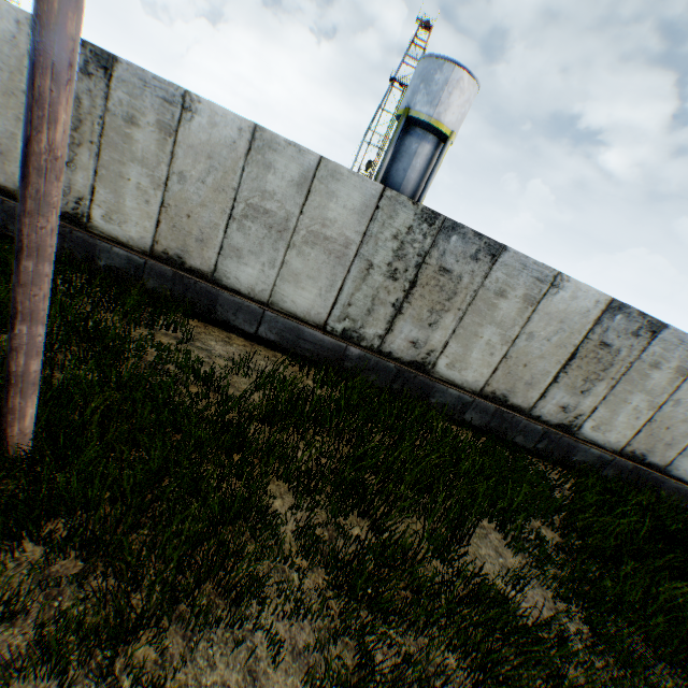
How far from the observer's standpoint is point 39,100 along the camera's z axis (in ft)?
6.61

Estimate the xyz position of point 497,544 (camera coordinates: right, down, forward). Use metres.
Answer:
(2.18, 2.85, 4.89)

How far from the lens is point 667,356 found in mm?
7062

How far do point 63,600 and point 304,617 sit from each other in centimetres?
185

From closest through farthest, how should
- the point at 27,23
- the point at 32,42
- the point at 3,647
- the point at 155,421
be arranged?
the point at 32,42
the point at 3,647
the point at 155,421
the point at 27,23

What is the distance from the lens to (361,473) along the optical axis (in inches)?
163

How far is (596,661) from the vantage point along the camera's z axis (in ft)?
12.7

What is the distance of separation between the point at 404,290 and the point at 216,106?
454 cm

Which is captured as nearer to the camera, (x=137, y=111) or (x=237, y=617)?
(x=237, y=617)

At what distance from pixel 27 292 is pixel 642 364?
382 inches

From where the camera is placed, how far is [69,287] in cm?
581

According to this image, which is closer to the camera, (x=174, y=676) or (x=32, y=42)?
(x=32, y=42)

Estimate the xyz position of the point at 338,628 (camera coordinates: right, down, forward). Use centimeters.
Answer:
(-5, 245, 296)

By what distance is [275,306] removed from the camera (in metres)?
6.97

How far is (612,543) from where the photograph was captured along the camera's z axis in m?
5.40

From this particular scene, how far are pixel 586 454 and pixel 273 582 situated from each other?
790cm

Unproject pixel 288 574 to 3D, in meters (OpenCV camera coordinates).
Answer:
(-0.53, 2.21, 3.30)

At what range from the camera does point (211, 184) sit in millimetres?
6195

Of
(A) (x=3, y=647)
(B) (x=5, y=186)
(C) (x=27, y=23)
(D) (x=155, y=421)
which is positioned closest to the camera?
(A) (x=3, y=647)

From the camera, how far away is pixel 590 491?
6.82 metres

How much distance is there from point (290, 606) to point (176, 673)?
0.89m

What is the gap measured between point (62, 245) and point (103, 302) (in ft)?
6.59

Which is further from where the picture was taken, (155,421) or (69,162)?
(69,162)
